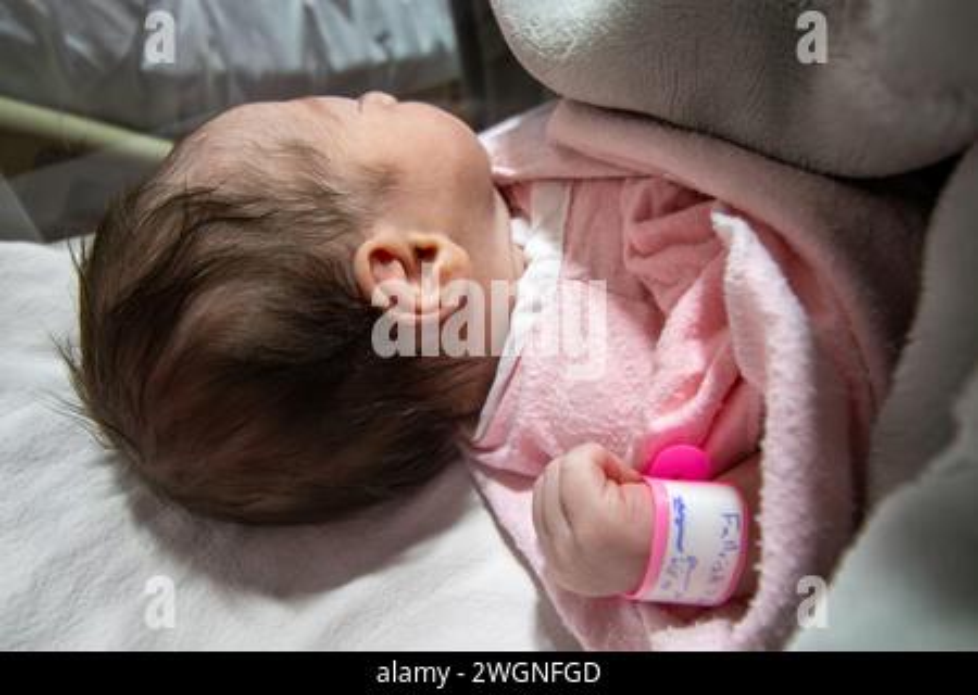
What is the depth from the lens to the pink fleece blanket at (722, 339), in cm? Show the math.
Opposite edges: (688, 132), (688, 652)
Real size across the line of sight ≈ 12.7 cm
Size in pixels = 652 − 132 = 520 px
Focal length ≈ 1170 px
Distance = focal length × real size ÷ size in pixels = 1170 × 12.7 ÷ 520 = 28.6 cm
